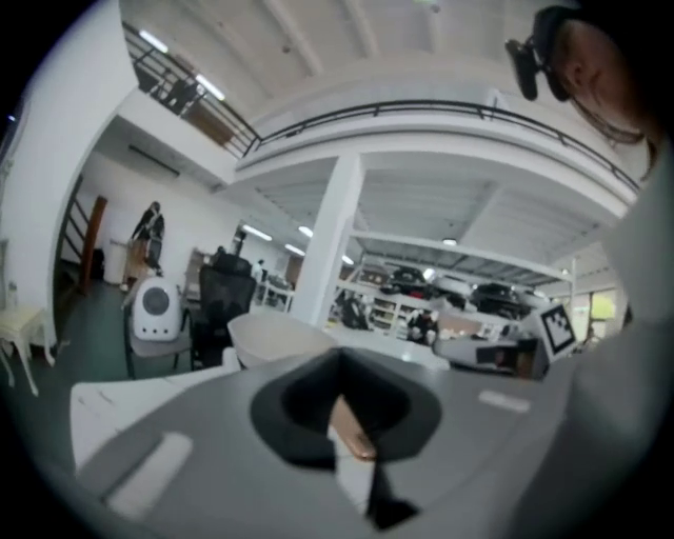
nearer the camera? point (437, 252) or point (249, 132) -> point (437, 252)
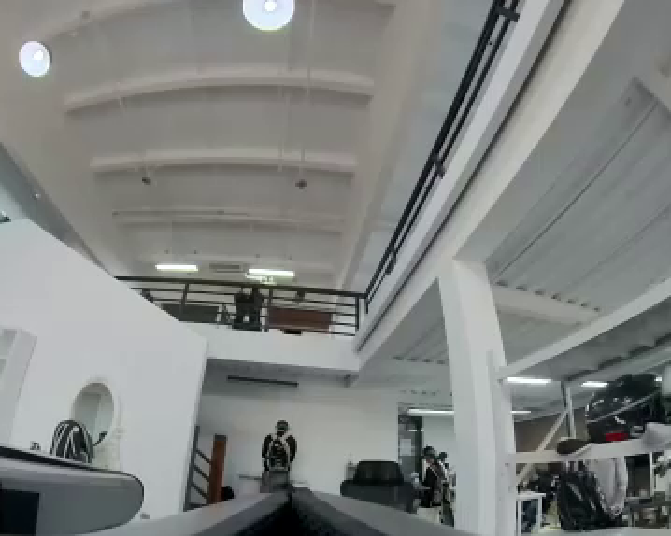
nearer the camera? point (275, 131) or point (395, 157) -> point (395, 157)
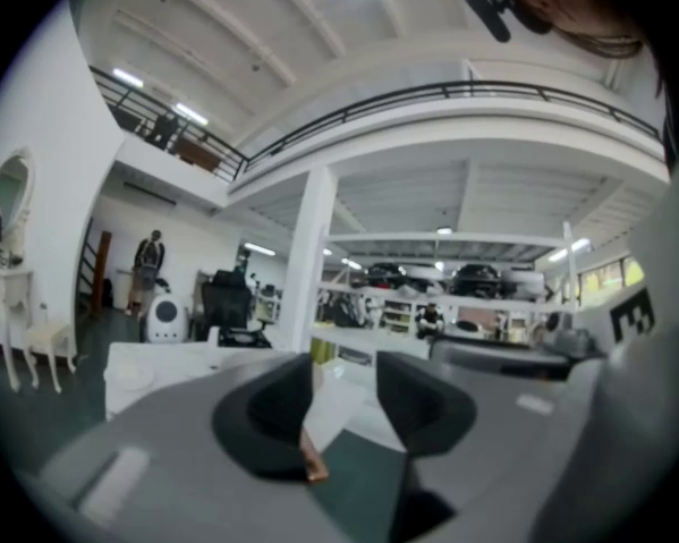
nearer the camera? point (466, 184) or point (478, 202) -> point (466, 184)
